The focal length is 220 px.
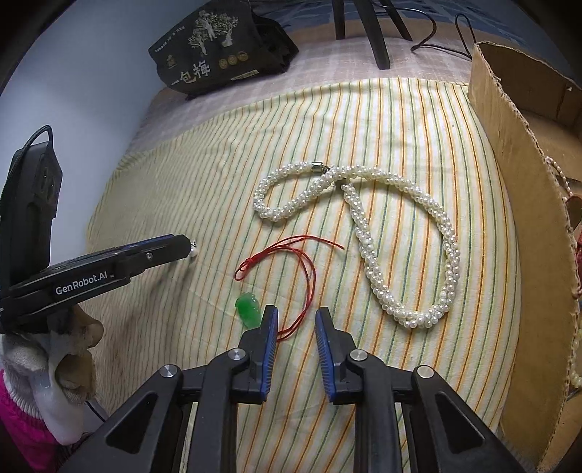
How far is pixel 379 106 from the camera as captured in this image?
147 millimetres

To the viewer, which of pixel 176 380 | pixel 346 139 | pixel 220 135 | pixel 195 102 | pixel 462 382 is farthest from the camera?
pixel 195 102

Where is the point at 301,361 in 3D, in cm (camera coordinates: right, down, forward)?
(0.5, 6.5, 12.3)

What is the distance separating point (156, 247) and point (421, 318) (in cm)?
17.5

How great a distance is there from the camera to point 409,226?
0.388 feet

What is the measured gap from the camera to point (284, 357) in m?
0.127

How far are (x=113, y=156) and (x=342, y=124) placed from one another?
0.523 m

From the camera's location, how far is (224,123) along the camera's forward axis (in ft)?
0.734

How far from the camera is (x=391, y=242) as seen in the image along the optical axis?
12.0 centimetres

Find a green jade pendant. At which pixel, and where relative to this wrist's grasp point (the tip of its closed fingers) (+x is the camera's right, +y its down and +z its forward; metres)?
(248, 309), offset (-0.030, 0.001, 0.012)

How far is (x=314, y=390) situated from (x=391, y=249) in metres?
0.095

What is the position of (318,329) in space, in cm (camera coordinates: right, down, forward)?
(1.2, 3.5, 10.0)

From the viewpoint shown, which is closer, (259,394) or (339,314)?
(259,394)

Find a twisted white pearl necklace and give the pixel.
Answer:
(367,233)

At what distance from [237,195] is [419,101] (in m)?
0.177

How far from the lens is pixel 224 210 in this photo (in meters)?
0.180

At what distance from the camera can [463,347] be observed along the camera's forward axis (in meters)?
0.087

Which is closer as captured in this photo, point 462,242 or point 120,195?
point 462,242

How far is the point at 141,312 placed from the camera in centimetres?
19.8

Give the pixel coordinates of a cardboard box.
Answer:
(527, 233)
